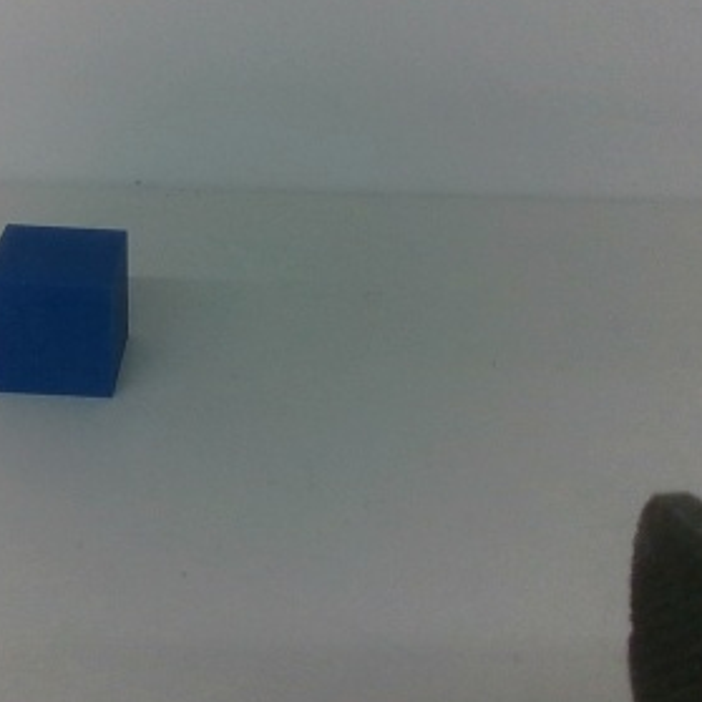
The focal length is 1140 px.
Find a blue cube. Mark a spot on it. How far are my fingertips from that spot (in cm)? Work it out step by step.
Where the fingertips would meet: pixel (294, 576), depth ≈ 11.9 cm
Blue cube: pixel (54, 283), depth ≈ 43.2 cm
Forward = object depth - fingertip depth = 43.2 - 11.9 = 31.3 cm
Right of the fingertips ≈ -8.1 cm
Down from the fingertips ≈ -3.6 cm
Straight-line distance = sqrt(forward^2 + right^2 + down^2) = sqrt(31.3^2 + (-8.1)^2 + (-3.6)^2) = 32.5 cm
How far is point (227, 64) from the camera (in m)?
0.61
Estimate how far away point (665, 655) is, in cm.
10.9
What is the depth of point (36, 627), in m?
0.35
